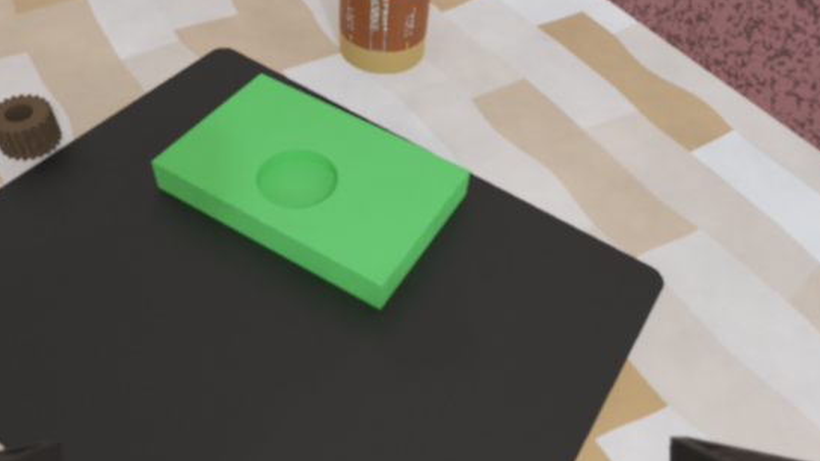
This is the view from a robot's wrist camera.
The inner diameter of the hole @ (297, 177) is 3.6 cm.
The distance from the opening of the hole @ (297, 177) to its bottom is 0.7 cm.
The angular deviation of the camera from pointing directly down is 39°.
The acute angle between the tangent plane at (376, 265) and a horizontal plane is 0°.
